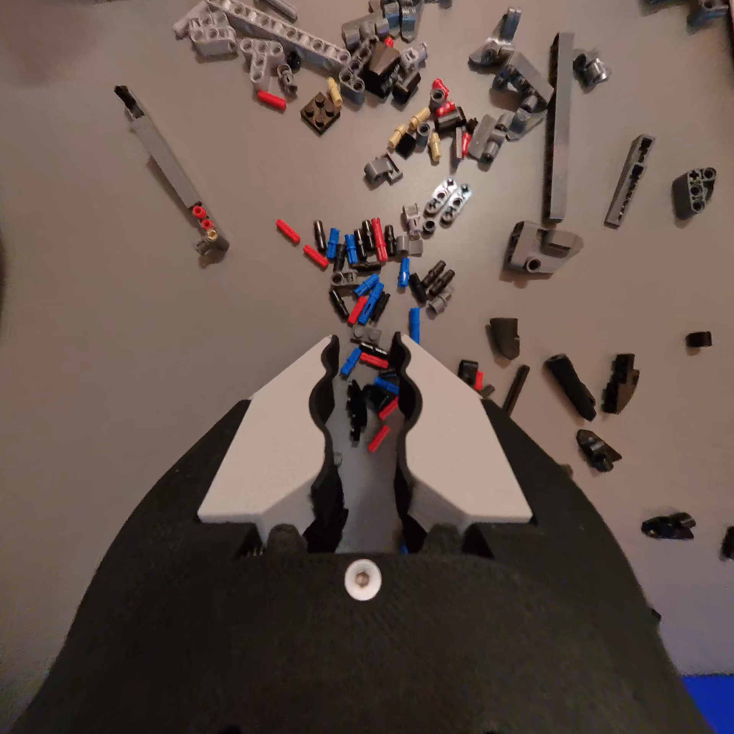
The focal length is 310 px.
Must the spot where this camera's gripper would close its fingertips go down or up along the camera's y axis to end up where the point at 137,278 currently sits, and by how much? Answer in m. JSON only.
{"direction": "up", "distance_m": 0.035}

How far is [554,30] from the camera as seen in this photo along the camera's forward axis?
17.2 cm

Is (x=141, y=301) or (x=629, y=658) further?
(x=141, y=301)

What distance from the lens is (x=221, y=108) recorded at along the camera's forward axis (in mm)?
174

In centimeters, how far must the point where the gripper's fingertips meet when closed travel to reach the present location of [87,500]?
17.7

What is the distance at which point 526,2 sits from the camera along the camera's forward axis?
0.566 feet

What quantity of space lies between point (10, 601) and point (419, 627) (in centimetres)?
25.1

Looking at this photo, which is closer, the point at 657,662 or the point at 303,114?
the point at 657,662

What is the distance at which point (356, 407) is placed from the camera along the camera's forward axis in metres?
0.162

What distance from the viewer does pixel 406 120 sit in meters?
0.172

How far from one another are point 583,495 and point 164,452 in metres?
0.189

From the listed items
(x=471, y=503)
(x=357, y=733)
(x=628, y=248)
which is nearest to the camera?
(x=357, y=733)

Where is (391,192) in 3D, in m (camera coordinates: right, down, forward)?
(0.014, -0.097, 0.171)

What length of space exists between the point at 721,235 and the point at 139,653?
0.908ft

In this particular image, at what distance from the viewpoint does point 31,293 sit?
0.566ft

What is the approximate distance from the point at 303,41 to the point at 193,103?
0.229ft

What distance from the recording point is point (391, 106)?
0.173 meters

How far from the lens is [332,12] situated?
175 mm

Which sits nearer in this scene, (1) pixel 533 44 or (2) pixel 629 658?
(2) pixel 629 658

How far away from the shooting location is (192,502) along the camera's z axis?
6.4 cm

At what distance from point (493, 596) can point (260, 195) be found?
0.650 ft

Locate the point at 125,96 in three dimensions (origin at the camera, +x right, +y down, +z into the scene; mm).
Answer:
(-127, -143, 162)

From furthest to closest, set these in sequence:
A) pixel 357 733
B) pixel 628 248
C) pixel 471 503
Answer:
1. pixel 628 248
2. pixel 471 503
3. pixel 357 733

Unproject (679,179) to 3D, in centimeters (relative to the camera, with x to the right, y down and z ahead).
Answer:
(16.6, -10.0, 16.3)

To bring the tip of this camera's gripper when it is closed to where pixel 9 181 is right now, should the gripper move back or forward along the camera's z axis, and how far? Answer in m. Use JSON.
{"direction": "forward", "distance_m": 0.022}

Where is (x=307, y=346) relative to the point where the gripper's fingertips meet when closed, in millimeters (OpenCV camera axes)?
(-33, 4, 17)

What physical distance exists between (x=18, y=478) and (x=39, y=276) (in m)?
0.112
